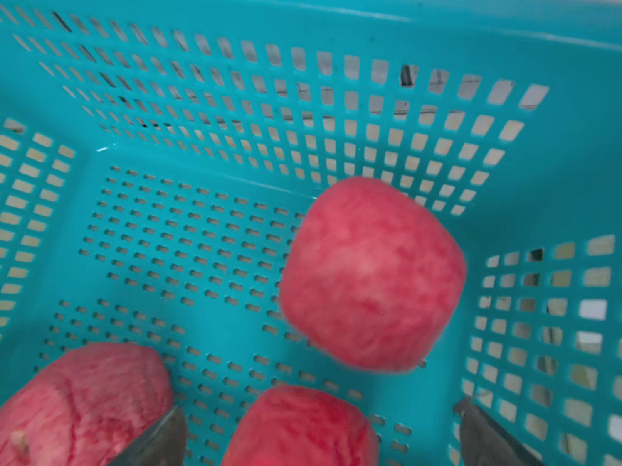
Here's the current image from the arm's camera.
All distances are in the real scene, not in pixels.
Give an estimate of the distance between the point at (604, 72) and the point at (171, 87). A rough figure will do. Tell me briefly.
18 centimeters or so.

How far would I have to move to get from the teal basket at (580, 138) to the point at (467, 429) in a straight line? A rough figure will do. Tell me briefly.
They're about 10 centimeters apart.

The point at (452, 454) vs the teal basket at (580, 138): how much deeper into the scene is the first? A rough figure will do. Tell me briefly.
It's 5 centimeters deeper.

Which one is more in the foreground, the point at (482, 121) or the point at (467, 429)? Tell me briefly.
Should be the point at (467, 429).

The point at (597, 432) — depth? A rough figure will do. Tell me briefly.
Somewhere near 8 centimeters.

